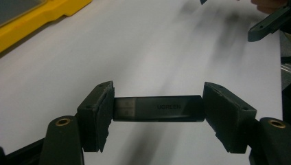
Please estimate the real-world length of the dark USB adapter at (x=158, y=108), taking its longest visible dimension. I make the dark USB adapter at (x=158, y=108) about 54 millimetres.
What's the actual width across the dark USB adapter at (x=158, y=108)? I'd put it at 15 millimetres.
